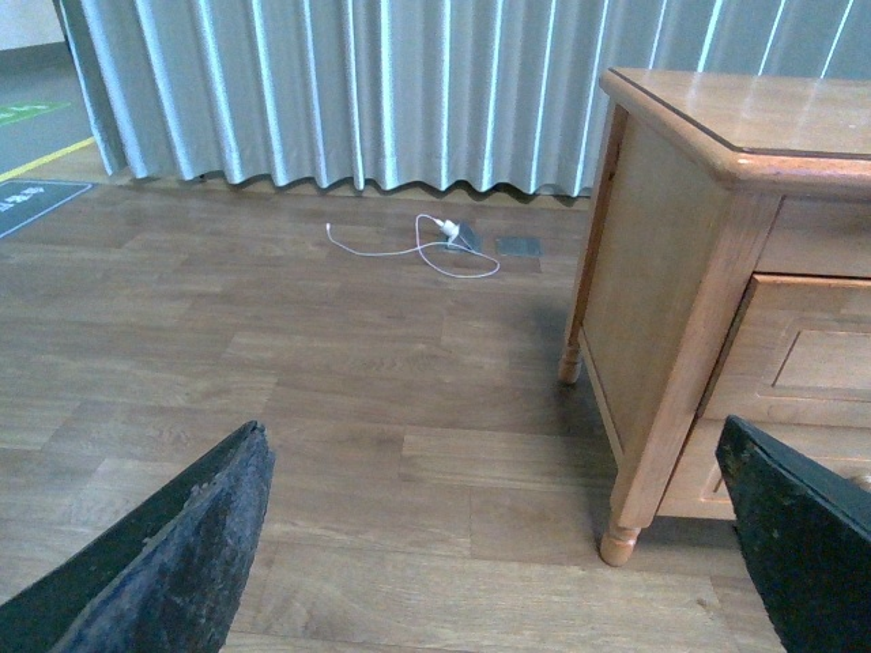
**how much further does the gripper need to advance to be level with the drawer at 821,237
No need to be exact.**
12 inches

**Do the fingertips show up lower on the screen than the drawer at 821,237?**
yes

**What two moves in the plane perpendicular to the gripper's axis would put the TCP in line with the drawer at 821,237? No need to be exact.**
right: 11 inches; down: 3 inches

